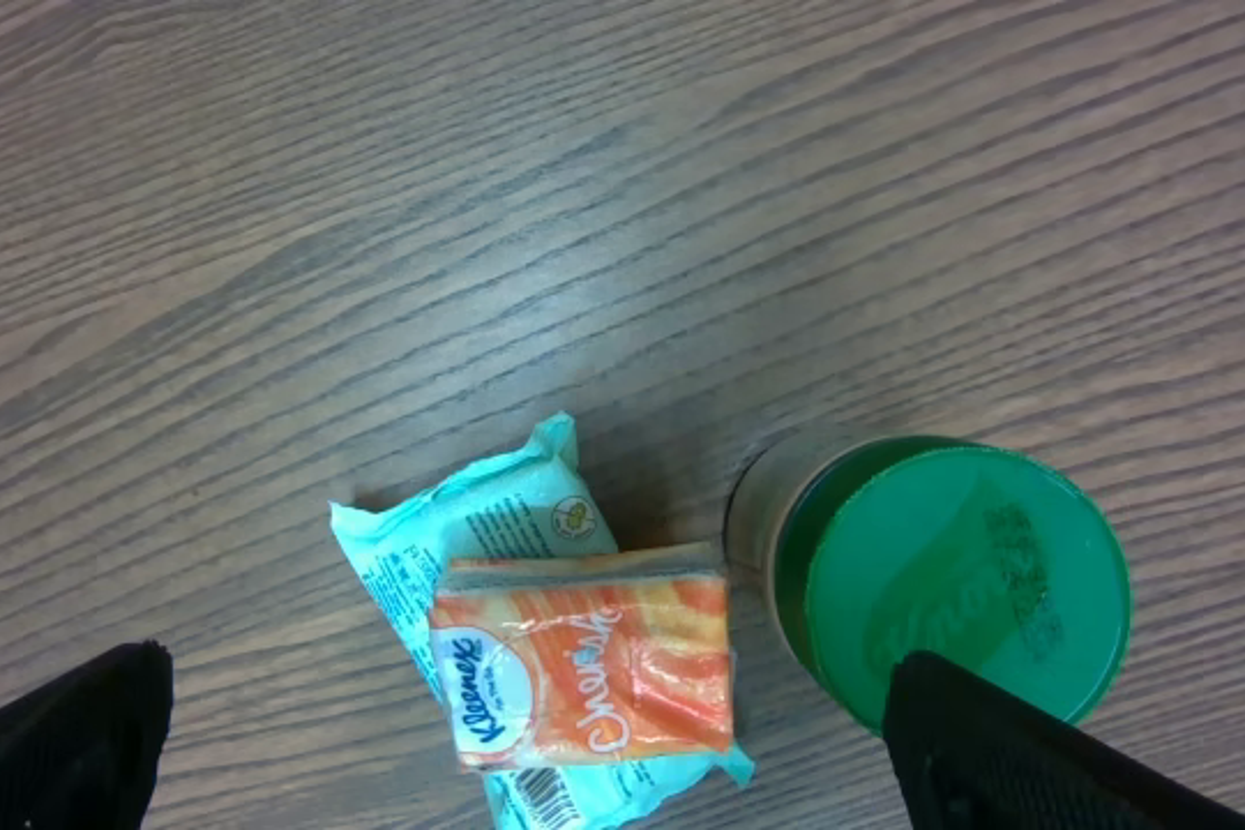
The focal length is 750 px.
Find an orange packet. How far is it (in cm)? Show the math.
Pixel: (577, 642)
Opposite edges: (440, 668), (727, 648)
Apparent size = √((727 − 440)² + (668 − 648)²) = 288 px
Physical size ≈ 6.8 cm
Distance = focal length × physical size / apparent size = 750 × 6.8 / 288 = 17.7 cm
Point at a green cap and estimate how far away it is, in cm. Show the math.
Pixel: (967, 563)
Opposite edges: (806, 595), (1126, 577)
Apparent size = √((1126 − 806)² + (595 − 577)²) = 321 px
Physical size ≈ 6.1 cm
Distance = focal length × physical size / apparent size = 750 × 6.1 / 321 = 14.3 cm
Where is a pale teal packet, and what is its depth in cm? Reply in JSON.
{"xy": [510, 508], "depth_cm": 20.7}
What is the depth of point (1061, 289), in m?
0.227
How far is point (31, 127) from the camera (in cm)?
24.7
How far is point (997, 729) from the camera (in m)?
0.073
